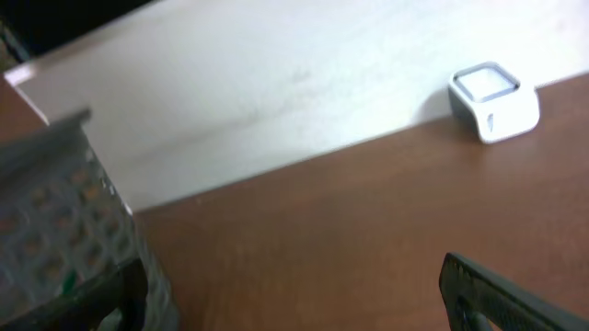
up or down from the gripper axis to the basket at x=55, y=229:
Down.
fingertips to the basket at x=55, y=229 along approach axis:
12.8 cm.
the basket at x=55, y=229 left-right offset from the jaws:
20.1 cm to the left.
